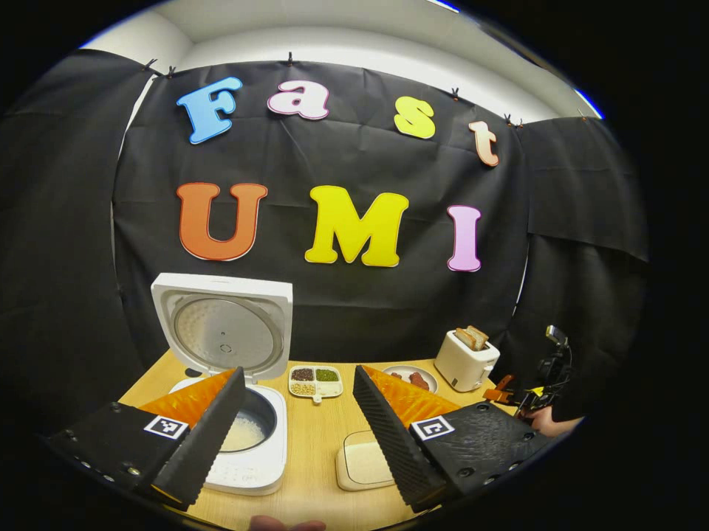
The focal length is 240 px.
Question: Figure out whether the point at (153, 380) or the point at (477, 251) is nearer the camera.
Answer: the point at (153, 380)

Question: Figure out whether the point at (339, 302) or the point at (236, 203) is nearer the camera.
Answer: the point at (236, 203)

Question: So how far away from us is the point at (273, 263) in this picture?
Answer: roughly 72.4 cm

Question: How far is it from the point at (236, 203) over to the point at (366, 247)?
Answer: roughly 45.6 cm

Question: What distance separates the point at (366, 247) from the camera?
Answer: roughly 78.7 cm

